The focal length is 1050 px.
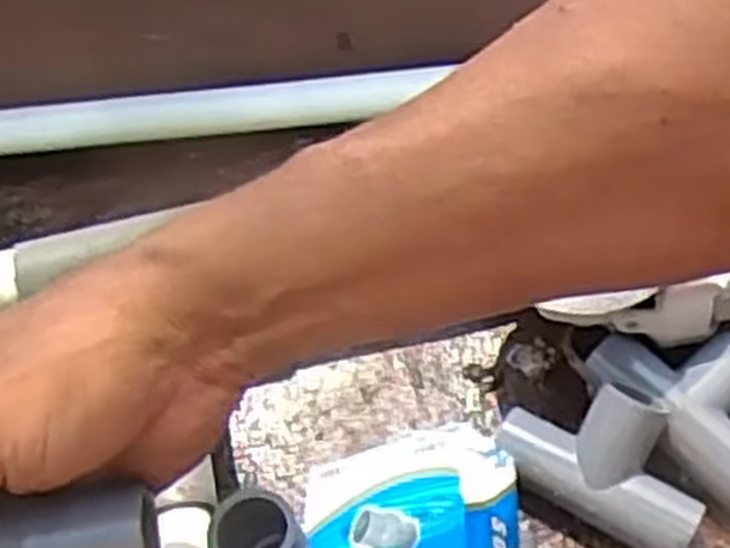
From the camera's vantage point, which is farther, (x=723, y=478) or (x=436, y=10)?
(x=436, y=10)

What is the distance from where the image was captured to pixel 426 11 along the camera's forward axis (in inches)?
22.65

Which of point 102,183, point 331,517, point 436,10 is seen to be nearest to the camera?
point 331,517

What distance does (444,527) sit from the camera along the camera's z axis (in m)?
0.435

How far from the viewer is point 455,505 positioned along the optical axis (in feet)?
1.433

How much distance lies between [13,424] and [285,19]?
0.337 meters

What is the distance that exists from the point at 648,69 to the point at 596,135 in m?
0.022

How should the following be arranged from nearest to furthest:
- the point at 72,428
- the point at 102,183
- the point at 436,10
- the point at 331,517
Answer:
1. the point at 72,428
2. the point at 331,517
3. the point at 436,10
4. the point at 102,183

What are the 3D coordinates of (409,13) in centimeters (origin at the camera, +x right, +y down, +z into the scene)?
(2.5, -14.4, 57.6)

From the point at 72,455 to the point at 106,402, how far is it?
1.9 centimetres

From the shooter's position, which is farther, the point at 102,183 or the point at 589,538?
the point at 102,183

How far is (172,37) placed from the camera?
59.6 centimetres

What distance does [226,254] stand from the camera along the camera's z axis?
0.309m

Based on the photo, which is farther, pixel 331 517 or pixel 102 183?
pixel 102 183

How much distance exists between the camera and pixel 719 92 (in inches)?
10.60

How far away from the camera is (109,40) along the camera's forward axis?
0.597 meters

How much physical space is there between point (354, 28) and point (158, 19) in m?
0.108

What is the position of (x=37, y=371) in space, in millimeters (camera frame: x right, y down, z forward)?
(-93, 28, 305)

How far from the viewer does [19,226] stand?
63.0cm

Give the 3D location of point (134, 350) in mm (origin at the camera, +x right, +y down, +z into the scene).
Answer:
(-67, 22, 311)

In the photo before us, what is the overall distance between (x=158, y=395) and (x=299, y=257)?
0.199 feet

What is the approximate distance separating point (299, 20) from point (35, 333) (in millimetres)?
315

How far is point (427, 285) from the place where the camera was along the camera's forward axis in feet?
1.035
